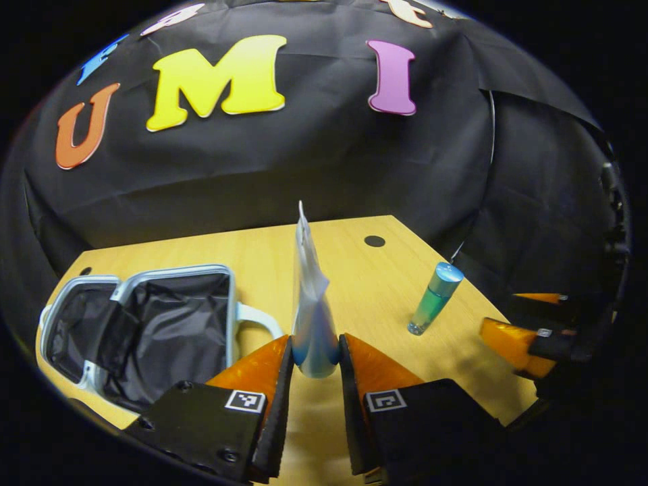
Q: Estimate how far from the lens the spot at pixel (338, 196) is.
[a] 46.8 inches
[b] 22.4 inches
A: b
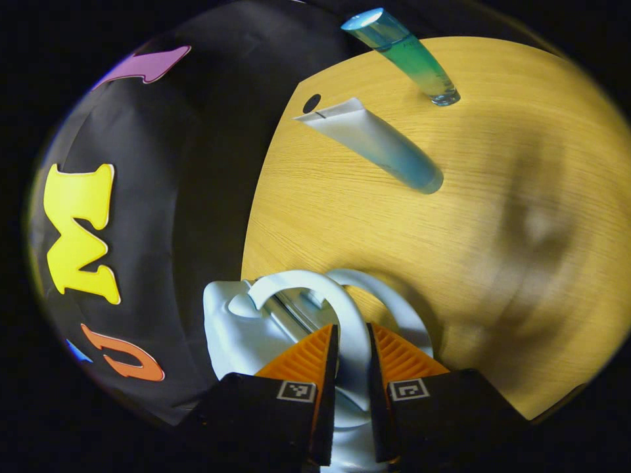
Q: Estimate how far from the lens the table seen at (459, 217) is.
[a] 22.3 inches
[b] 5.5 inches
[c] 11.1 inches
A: b
